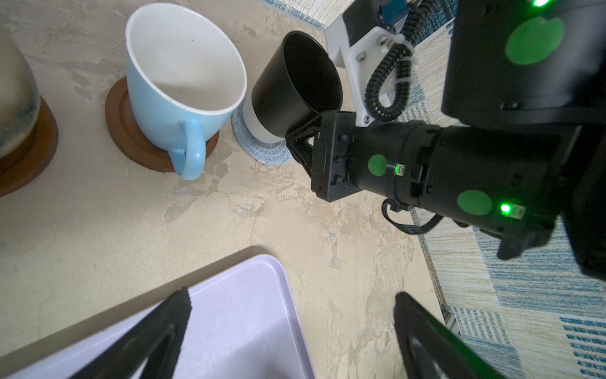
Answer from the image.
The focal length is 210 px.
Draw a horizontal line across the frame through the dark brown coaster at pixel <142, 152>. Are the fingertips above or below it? Below.
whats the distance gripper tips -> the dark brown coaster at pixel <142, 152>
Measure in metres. 0.204m.
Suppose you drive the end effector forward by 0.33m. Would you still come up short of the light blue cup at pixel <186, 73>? No.
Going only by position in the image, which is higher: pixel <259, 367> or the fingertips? The fingertips.
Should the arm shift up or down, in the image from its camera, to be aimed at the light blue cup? Up.
